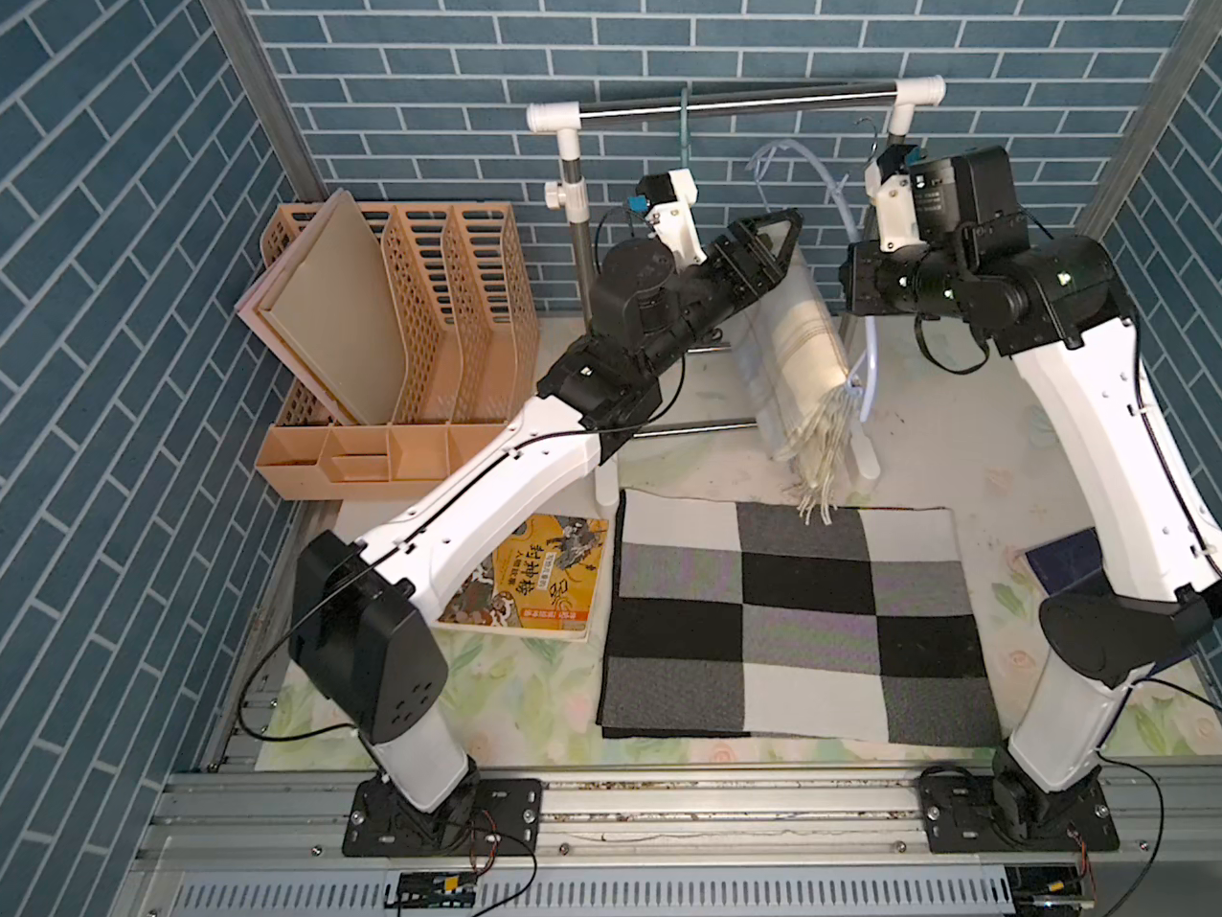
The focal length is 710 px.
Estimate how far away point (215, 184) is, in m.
0.86
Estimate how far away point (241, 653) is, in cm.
90.9
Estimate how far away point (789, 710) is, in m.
0.82
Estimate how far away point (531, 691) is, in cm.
84.3
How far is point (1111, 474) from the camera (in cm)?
45.8
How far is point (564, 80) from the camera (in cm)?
94.2
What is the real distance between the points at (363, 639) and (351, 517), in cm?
62.6
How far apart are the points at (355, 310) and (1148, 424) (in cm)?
94.8
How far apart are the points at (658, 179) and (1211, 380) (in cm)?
75.2
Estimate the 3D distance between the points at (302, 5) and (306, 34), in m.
0.04
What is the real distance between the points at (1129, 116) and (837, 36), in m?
0.45
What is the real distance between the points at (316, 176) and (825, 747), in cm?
103.2
